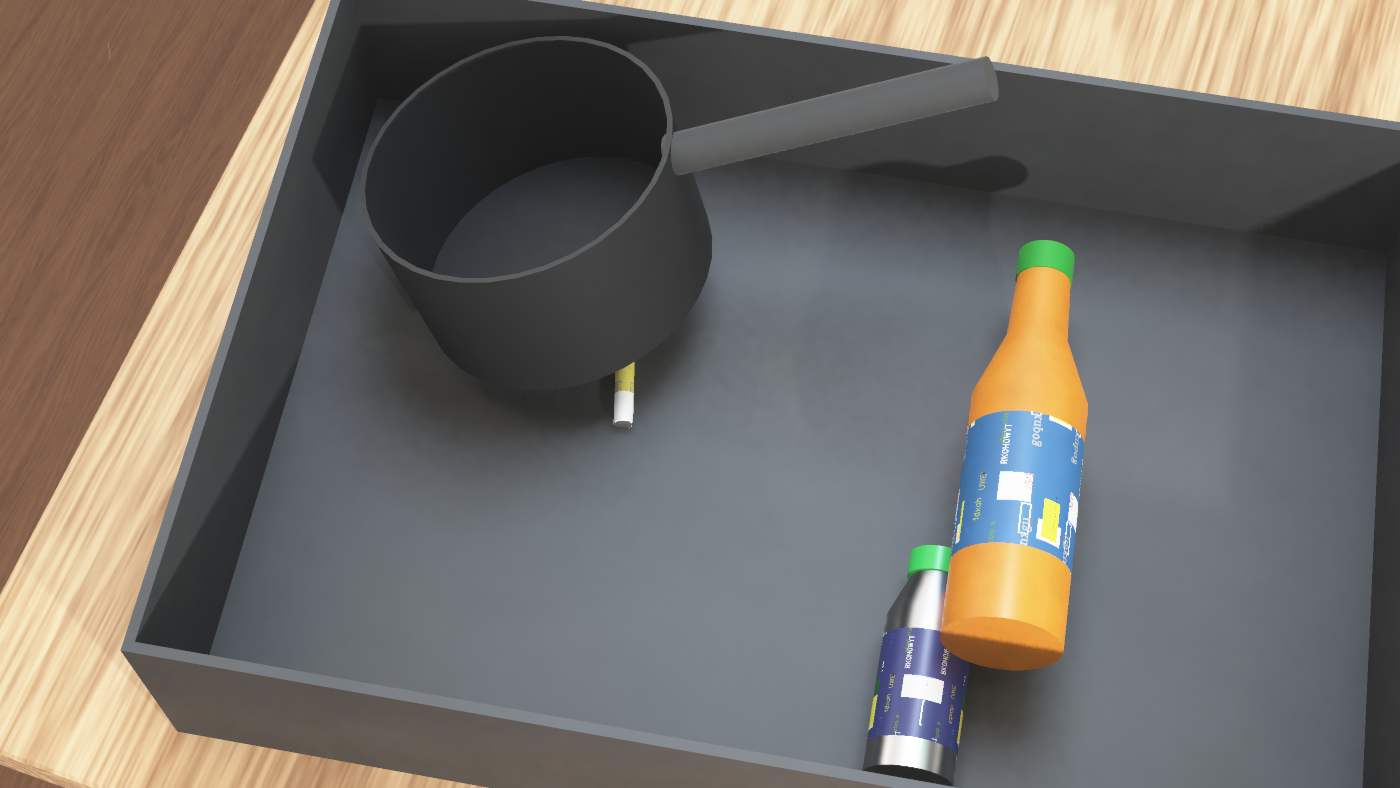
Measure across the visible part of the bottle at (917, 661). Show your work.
Physical span: about 4.4 cm
Edge pixels: (880, 656), (968, 669)
Span in pixels = sqrt((968 - 880)^2 + (669 - 656)^2) = 89 px
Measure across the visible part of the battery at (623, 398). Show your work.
Physical span: about 3.4 cm
Edge pixels: (623, 427), (624, 368)
Span in pixels = sqrt((624 - 623)^2 + (427 - 368)^2) = 59 px
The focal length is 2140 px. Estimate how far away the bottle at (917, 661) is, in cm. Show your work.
Depth = focal length * physical span / span in pixels = 2140 * 4.4 / 89 = 105.8 cm
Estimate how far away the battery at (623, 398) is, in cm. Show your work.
Depth = focal length * physical span / span in pixels = 2140 * 3.4 / 59 = 123.3 cm
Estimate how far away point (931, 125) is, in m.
1.187
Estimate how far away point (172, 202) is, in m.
2.224
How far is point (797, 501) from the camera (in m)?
1.148
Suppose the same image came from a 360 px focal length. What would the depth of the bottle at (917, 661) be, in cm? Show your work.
Depth = focal length * physical span / span in pixels = 360 * 4.4 / 89 = 17.8 cm
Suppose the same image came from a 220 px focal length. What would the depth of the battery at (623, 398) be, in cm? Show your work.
Depth = focal length * physical span / span in pixels = 220 * 3.4 / 59 = 12.7 cm
